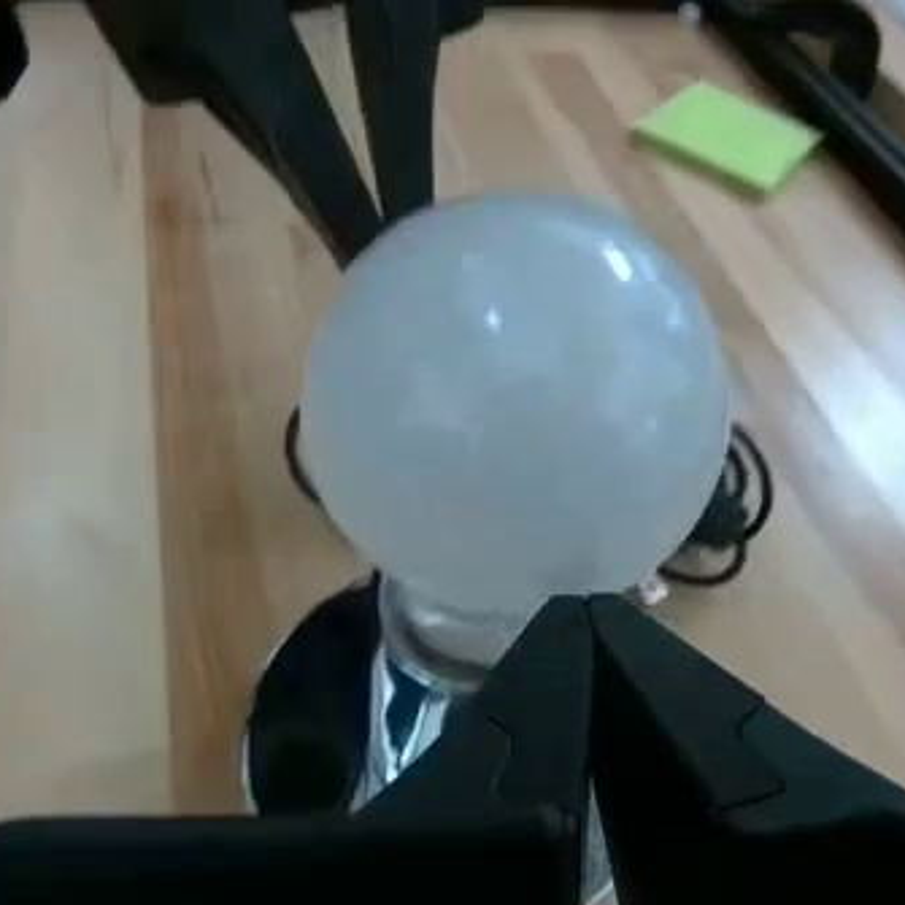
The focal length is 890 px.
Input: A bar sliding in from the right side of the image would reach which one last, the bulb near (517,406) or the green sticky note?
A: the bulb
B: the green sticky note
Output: A
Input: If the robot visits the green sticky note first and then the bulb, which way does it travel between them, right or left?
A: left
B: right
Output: A
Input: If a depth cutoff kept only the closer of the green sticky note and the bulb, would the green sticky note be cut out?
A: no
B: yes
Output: B
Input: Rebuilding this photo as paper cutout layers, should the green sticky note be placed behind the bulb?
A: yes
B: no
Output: A
